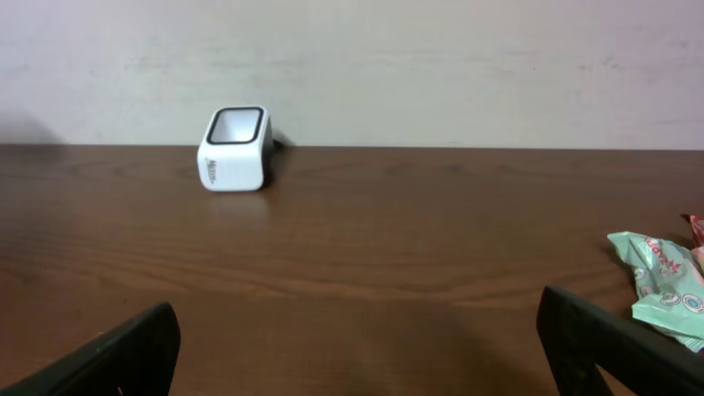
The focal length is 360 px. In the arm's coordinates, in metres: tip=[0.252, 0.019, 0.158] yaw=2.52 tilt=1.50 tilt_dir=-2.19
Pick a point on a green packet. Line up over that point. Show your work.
Green packet: at (668, 307)
Going straight down, the gripper lands: below the picture
Error right in the picture ≈ 0.236 m
Error up in the picture ≈ 0.129 m
Picture right, in the arm's axes = (cos(yaw), sin(yaw)) = (cos(2.52), sin(2.52)) = (-0.813, 0.582)
Picture up, in the arm's axes = (-sin(yaw), cos(yaw)) = (-0.582, -0.813)
Move = error right × picture right + error up × picture up = 0.236 × (-0.813, 0.582) + 0.129 × (-0.582, -0.813) = (-0.267, 0.032) m
New position = tip + move = (0.252, 0.019) + (-0.267, 0.032) = (-0.015, 0.051) m
Distance to move = √((-0.267)² + 0.032²) = 0.269 m
Lined up to begin with (within 0.02 m)? 0.269 ≥ 0.02, so no
